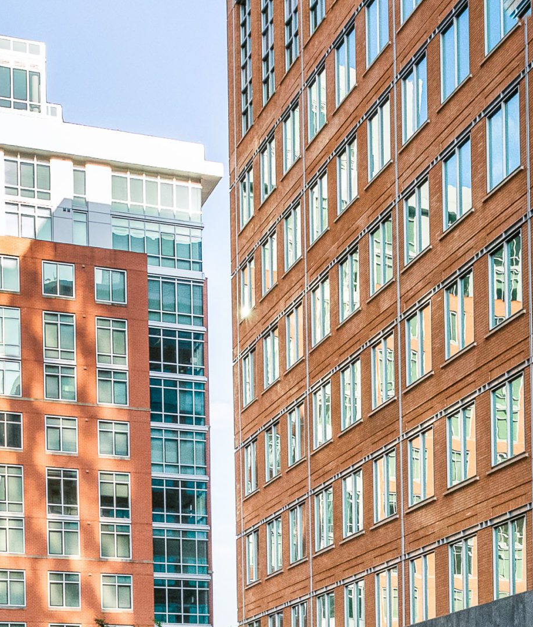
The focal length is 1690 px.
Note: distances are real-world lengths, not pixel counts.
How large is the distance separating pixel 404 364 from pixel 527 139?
11326 mm

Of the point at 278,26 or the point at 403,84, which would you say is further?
the point at 278,26

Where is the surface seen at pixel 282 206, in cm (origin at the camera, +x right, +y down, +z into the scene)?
(62, -423, 6694)

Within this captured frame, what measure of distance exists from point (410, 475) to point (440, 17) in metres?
13.3

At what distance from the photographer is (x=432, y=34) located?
48.4m

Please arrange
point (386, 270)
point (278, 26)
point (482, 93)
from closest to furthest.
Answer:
point (482, 93)
point (386, 270)
point (278, 26)

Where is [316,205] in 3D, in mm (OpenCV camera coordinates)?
(1815, -3934, 61551)

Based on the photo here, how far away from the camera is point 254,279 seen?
72.0 metres

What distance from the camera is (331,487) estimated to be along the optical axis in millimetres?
58684

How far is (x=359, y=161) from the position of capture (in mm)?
56037

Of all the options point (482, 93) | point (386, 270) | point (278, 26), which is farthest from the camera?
point (278, 26)

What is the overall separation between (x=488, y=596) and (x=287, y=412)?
23.6 metres

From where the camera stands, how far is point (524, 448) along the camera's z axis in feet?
133

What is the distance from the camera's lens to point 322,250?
60.4 metres

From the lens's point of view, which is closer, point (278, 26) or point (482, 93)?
point (482, 93)

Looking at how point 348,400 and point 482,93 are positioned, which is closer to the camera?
point 482,93

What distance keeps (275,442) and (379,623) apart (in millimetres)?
16469

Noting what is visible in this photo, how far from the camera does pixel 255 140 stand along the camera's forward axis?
71753 millimetres

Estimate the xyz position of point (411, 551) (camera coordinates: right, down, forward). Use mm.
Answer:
(4184, 6868, 49215)

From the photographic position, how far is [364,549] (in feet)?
178

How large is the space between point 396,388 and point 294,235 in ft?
50.1

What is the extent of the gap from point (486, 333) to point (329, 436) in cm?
1649

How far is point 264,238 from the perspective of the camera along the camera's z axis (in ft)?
230
